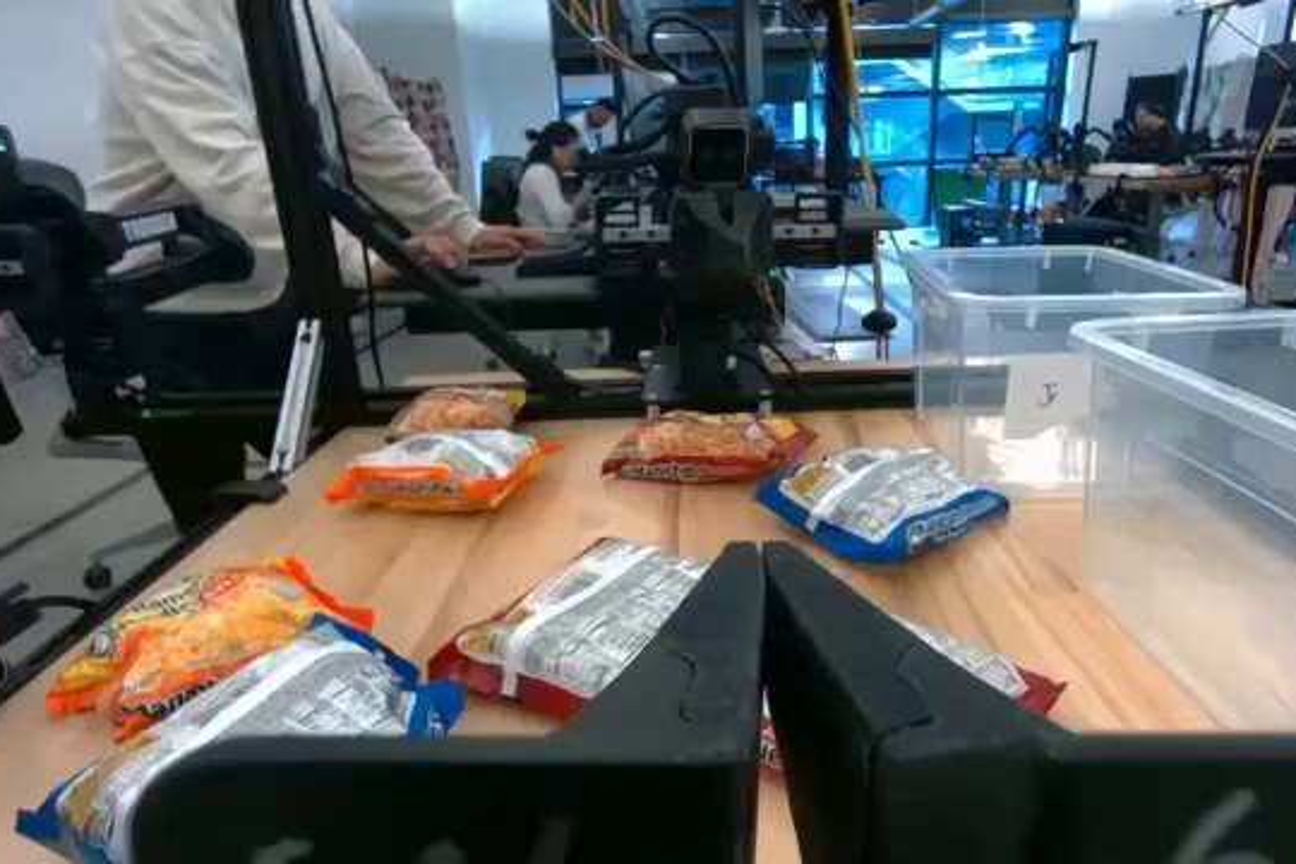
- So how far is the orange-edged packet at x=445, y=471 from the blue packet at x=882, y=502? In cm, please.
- I get 30.1 centimetres.
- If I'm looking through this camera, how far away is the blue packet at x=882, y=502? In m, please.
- Looks like 0.493 metres.
